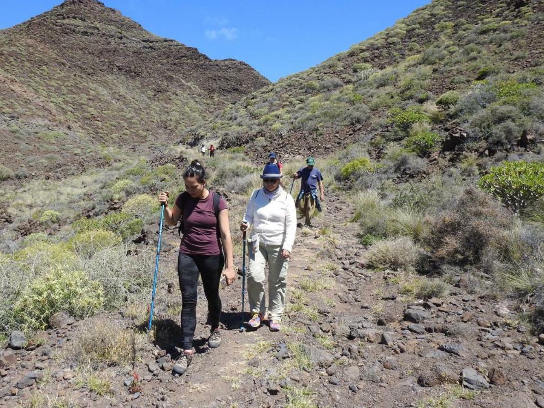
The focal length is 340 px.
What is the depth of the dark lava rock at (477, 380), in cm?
278.5
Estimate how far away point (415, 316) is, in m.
3.936
